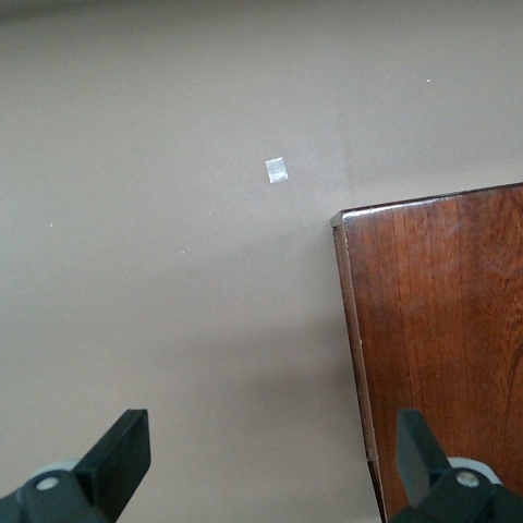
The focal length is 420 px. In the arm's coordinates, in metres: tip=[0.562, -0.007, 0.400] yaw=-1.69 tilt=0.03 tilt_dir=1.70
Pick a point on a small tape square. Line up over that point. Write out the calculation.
Small tape square: pixel (276, 166)
Going straight down, the gripper lands at: (302, 284)
Gap right in the image ≈ -0.030 m
Gap up in the image ≈ 0.156 m
Image right, in the arm's axes = (cos(yaw), sin(yaw)) = (cos(-1.69), sin(-1.69)) = (-0.119, -0.993)
Image up, in the arm's axes = (-sin(yaw), cos(yaw)) = (0.993, -0.119)
Move = gap right × image right + gap up × image up = -0.030 × (-0.119, -0.993) + 0.156 × (0.993, -0.119) = (0.158, 0.011) m
Goal = tip + move = (0.562, -0.007) + (0.158, 0.011) = (0.720, 0.004) m
Distance to move = √(0.158² + 0.011²) = 0.158 m
Lined up before the move (within 0.02 m)? 0.158 ≥ 0.02, so no
